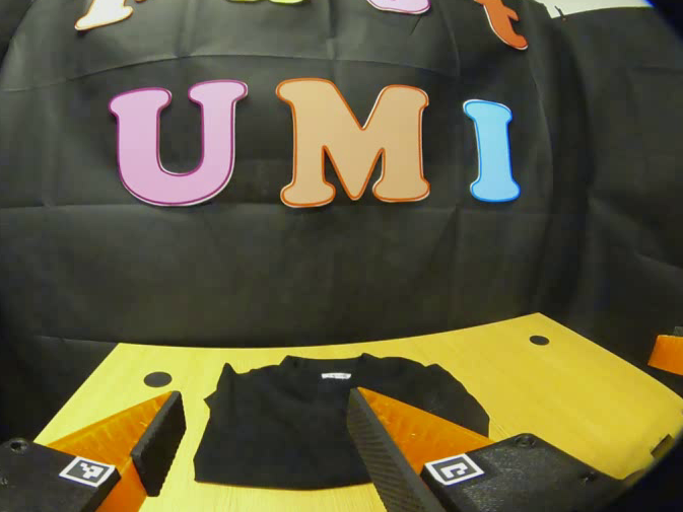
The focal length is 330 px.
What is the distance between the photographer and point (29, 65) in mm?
394

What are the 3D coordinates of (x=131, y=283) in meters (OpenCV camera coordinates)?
(-0.434, 0.072, 0.567)

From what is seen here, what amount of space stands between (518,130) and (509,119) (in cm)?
4.1

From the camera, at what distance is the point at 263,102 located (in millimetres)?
576

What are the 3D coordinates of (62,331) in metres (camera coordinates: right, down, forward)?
(-0.633, 0.217, 0.523)

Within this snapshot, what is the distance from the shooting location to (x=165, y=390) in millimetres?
421

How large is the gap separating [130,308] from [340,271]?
0.47 meters

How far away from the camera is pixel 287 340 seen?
672 millimetres

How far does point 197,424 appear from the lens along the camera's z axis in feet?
1.18

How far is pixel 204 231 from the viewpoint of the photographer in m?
0.59

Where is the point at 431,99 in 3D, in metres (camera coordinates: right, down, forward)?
(0.233, -0.405, 0.658)

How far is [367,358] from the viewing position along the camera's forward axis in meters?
0.57

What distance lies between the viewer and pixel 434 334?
0.77m

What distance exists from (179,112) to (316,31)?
38.7 cm

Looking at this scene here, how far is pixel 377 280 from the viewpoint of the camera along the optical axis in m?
0.70

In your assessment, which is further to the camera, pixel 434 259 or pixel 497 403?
pixel 434 259

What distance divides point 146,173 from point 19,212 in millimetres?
363

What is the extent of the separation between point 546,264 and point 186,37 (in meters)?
1.16

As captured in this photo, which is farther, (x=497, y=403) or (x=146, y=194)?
(x=146, y=194)

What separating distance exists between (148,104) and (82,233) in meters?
0.35

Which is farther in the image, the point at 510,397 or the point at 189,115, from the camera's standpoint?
the point at 189,115
